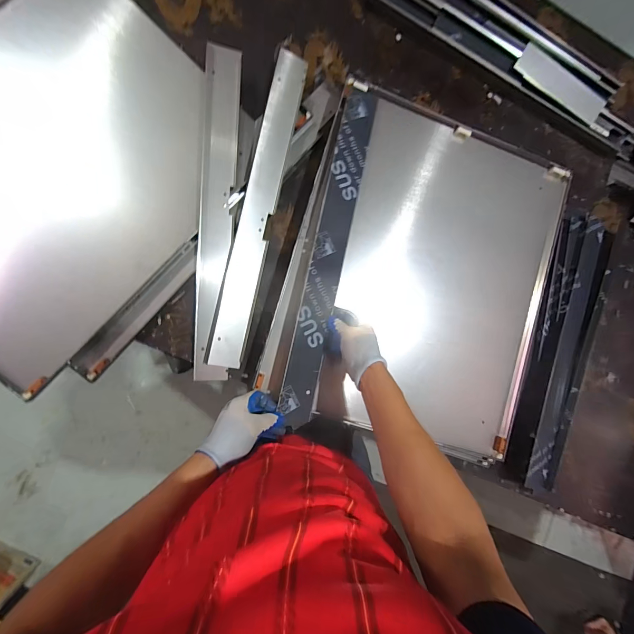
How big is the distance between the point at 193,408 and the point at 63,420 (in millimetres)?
493

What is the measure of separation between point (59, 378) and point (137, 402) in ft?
0.950

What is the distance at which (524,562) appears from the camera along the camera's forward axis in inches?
57.66

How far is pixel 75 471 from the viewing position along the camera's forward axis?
1.275 m

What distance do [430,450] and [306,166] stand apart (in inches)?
24.03

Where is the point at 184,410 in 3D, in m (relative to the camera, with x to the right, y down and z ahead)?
(-0.559, 0.394, 1.335)

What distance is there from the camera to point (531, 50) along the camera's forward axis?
72.0 cm

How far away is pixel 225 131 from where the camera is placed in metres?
0.644

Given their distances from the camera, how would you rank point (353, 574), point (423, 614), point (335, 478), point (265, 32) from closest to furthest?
point (423, 614) < point (353, 574) < point (335, 478) < point (265, 32)

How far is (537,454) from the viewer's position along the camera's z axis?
71.6 cm

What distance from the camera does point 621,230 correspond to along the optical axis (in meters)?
0.793

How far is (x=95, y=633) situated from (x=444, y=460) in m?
0.373

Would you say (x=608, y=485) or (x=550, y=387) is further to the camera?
(x=608, y=485)

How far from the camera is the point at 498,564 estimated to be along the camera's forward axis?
0.334 meters

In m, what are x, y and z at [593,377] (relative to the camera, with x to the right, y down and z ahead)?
(0.723, 0.158, 0.826)

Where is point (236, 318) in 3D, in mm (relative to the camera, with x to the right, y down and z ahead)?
(-168, 4, 656)

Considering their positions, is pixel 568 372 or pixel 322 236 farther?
pixel 568 372

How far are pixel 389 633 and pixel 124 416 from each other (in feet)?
4.529

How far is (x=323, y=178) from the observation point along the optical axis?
64.1 cm

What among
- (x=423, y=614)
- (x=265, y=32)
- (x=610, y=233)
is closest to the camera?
(x=423, y=614)

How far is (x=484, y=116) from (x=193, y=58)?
26.83 inches

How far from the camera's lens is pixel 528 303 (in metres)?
0.731

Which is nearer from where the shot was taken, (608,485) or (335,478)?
(335,478)
